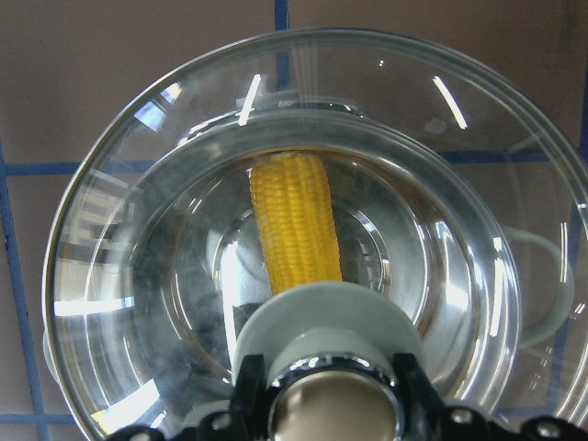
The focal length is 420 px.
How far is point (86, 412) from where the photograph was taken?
19.0 cm

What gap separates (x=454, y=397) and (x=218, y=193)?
0.188 m

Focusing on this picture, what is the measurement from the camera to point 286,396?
0.405 ft

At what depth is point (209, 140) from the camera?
0.677ft

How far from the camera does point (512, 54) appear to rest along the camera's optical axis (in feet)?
1.084

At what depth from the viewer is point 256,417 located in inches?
4.90

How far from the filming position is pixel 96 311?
0.666 feet

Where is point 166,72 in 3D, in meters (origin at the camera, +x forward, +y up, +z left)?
(0.337, 0.116, 0.106)

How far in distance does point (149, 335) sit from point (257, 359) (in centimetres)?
11.4

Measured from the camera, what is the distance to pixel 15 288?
375mm

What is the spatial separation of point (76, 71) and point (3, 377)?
0.950 ft

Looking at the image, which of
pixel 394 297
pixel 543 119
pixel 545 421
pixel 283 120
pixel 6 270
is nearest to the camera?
pixel 545 421

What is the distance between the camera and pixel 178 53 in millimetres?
333

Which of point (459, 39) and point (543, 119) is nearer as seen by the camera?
point (543, 119)

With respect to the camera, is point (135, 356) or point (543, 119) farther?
point (135, 356)

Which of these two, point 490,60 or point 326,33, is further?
point 490,60

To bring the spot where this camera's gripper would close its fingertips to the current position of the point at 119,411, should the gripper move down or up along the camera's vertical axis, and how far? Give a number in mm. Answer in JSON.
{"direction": "down", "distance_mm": 33}

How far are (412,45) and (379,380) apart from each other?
0.128m

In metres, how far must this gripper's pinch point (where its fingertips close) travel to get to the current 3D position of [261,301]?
0.132

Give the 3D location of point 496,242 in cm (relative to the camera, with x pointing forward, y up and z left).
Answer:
(22.5, -1.3, -10.4)

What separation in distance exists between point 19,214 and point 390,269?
312 mm

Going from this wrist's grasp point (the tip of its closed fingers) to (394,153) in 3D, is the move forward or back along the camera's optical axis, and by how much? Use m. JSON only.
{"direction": "forward", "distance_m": 0.064}

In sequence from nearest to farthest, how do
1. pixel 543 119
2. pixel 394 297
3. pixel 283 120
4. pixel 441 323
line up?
pixel 543 119 → pixel 283 120 → pixel 441 323 → pixel 394 297

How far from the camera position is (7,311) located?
38.0 centimetres

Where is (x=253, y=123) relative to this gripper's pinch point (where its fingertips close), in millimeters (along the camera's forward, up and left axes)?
(47, 106, 33)

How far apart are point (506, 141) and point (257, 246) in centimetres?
20.4

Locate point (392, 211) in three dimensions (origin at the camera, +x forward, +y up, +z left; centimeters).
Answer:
(28.9, 0.4, -6.3)
